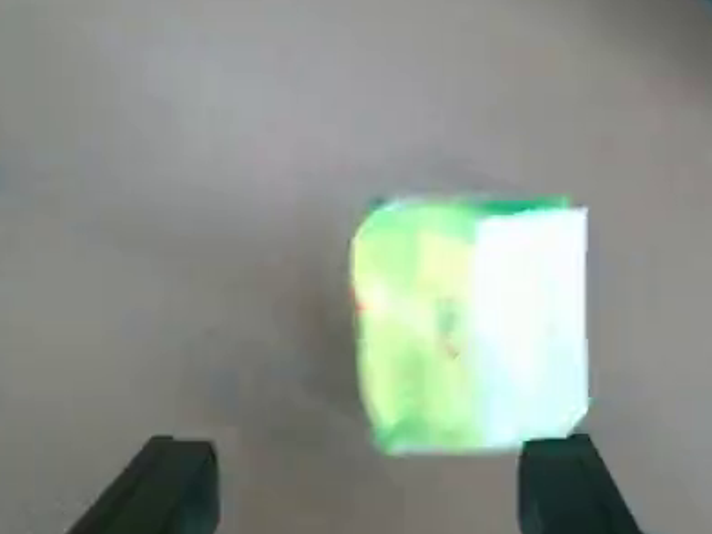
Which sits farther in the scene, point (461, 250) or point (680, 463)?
point (680, 463)

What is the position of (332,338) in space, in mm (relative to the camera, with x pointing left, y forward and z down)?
(12, 404, 40)

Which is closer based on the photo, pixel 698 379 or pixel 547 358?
pixel 547 358

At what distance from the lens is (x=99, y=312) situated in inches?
15.85

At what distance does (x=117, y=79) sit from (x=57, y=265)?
0.107 meters

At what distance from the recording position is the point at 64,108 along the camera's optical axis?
0.394m

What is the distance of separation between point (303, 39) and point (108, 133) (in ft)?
0.389

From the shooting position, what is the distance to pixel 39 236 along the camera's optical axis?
0.399 m

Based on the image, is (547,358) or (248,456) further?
(248,456)

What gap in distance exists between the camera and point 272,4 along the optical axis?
38.9 centimetres

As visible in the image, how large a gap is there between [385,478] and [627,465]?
14.4 centimetres

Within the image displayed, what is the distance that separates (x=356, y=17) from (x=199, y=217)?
142 millimetres

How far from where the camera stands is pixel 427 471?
411mm

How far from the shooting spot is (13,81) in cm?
39.2

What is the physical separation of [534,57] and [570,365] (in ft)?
0.572

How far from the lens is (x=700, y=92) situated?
39.2 centimetres

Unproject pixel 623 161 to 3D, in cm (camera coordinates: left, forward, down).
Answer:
(-15.6, 39.6, -6.2)

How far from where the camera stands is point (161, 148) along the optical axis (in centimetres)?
39.5

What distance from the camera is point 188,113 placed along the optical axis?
394 mm

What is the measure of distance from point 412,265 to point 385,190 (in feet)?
0.222

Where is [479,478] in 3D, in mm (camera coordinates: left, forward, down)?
(-73, 411, 123)
